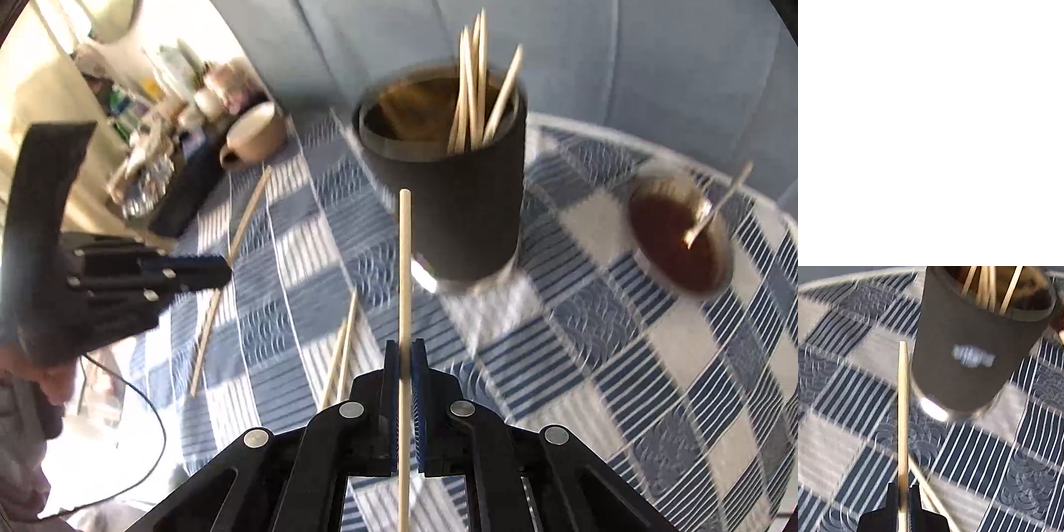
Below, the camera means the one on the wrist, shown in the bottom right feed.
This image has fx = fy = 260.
Q: Determine whether the point at 1050,513 is positioned farther from the camera than the point at 967,318.
A: yes
Q: depth of the point at 993,449
A: about 11.2 inches
Q: How much further away from here is the point at 992,500 than the point at 943,302?
A: about 3.4 inches
